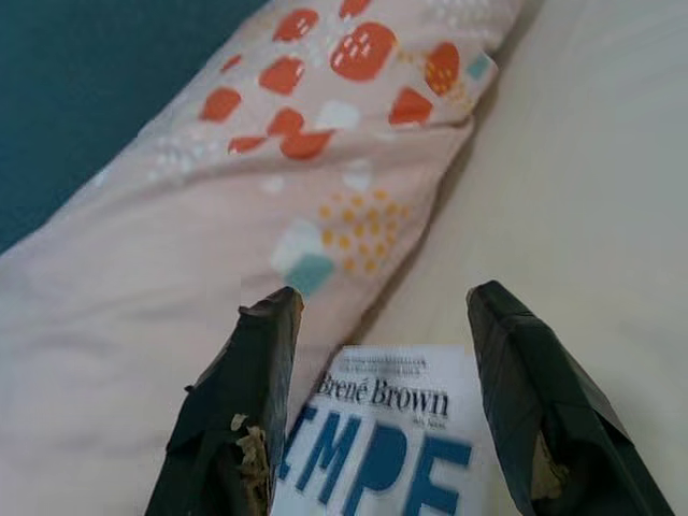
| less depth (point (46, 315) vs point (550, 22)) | point (46, 315) |
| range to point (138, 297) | 20.2 centimeters |
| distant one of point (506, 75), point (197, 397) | point (506, 75) |
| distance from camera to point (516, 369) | 7.7 centimeters |
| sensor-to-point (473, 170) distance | 27.7 centimeters |
